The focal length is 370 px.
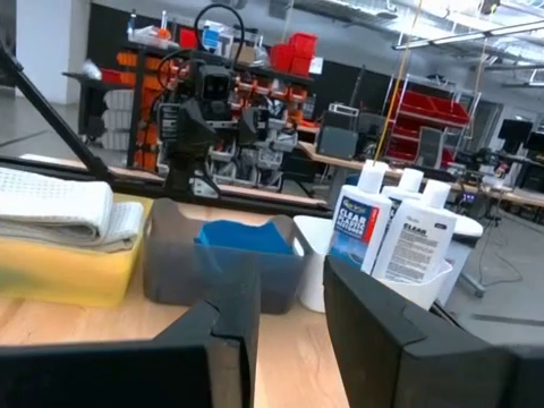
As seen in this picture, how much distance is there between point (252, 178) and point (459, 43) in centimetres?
426.7

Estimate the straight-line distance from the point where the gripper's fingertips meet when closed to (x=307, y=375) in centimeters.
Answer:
28.0

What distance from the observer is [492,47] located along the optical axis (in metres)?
4.926

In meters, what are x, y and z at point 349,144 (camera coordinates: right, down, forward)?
(0.508, -0.391, 2.429)

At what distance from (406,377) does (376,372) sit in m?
0.011

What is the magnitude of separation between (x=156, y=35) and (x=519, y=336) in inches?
124.47

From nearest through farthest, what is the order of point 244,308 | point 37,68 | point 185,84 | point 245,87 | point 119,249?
point 244,308 < point 119,249 < point 185,84 < point 245,87 < point 37,68

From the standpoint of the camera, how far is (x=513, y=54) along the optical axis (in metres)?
4.909

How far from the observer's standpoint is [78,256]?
35.4 centimetres

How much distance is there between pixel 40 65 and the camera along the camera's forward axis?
4284 mm

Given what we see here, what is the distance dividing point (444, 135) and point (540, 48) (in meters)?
2.208

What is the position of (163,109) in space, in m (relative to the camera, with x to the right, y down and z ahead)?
(-0.161, -0.140, 0.539)

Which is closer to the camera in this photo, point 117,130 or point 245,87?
point 245,87

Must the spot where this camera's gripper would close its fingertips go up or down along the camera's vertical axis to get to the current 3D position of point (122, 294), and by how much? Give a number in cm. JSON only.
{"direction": "down", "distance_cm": 7.7}

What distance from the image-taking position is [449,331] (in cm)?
6.3

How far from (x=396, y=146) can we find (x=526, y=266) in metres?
1.792

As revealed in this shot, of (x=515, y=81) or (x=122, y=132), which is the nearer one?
(x=122, y=132)

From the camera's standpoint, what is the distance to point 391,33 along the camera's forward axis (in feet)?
16.603

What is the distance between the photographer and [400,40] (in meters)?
5.079

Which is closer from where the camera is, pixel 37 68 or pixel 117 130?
pixel 117 130

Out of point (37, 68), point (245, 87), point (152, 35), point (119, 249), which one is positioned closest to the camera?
point (119, 249)

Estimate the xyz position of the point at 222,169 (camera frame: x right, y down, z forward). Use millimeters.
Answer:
(-329, -228, 2417)

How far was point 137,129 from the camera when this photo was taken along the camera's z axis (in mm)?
2572

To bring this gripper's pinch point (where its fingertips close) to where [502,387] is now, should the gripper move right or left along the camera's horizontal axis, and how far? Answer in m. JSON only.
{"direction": "right", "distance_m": 0.018}

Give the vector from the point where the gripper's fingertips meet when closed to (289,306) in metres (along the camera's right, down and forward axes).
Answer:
(0.013, 0.103, 0.324)

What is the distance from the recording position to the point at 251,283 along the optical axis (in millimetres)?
82

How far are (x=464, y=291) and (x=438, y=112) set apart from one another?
247.1 cm
